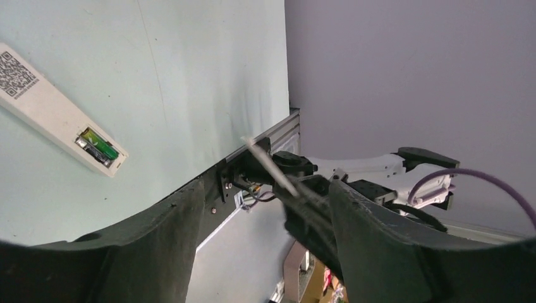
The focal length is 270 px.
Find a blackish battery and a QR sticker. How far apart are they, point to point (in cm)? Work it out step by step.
Blackish battery: at (83, 143), depth ≈ 26.9 cm
QR sticker: at (17, 78), depth ≈ 21.8 cm
Difference across the image ≈ 5.4 cm
Depth difference = 26.9 − 21.8 = 5.1 cm
Distance = √(difference across the image² + depth difference²) = √(5.4² + 5.1²) = 7.4 cm
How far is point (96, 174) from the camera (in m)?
0.305
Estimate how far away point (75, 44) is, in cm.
27.1
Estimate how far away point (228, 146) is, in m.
0.532
